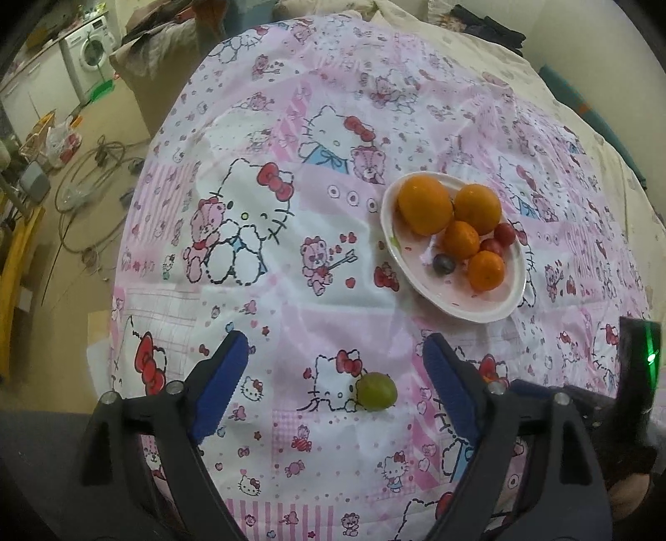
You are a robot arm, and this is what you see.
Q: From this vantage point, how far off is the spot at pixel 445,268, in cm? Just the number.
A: 24.9
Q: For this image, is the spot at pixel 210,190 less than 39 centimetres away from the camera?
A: Yes.
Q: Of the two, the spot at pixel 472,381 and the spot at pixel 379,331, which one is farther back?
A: spot at pixel 379,331
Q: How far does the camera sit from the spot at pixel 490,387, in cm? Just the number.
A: 6.7
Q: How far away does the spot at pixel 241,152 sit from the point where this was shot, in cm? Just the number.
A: 24.5
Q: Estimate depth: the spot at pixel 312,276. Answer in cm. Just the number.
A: 22.1
